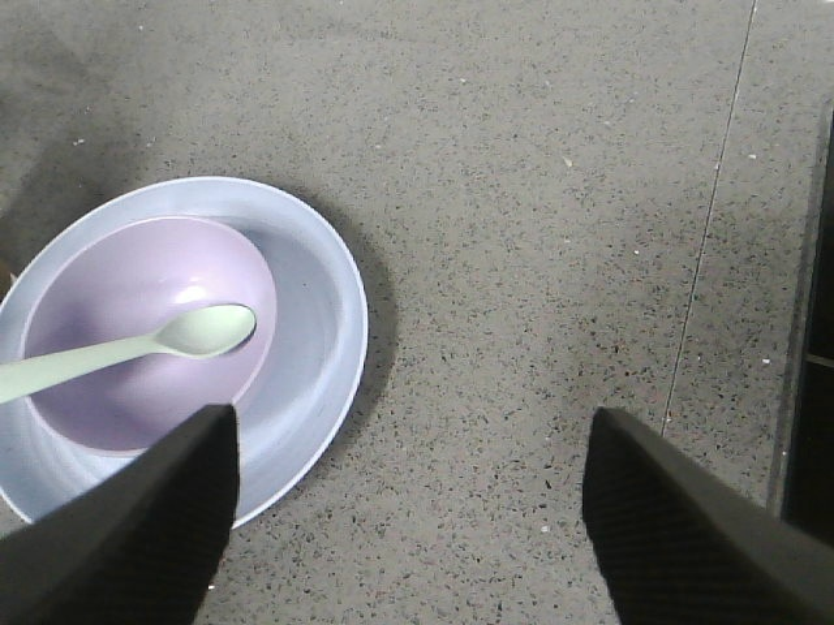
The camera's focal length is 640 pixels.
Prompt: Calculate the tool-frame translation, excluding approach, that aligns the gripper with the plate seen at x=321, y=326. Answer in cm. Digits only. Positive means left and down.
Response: [5, 8]

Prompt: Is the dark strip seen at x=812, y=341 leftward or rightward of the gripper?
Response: right

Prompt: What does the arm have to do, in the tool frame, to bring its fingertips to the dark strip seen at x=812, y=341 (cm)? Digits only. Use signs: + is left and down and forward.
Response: [-21, 8, 20]

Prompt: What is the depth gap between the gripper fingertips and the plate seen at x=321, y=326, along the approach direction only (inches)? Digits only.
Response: 9

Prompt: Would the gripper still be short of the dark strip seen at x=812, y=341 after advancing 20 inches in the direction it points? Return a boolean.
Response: False

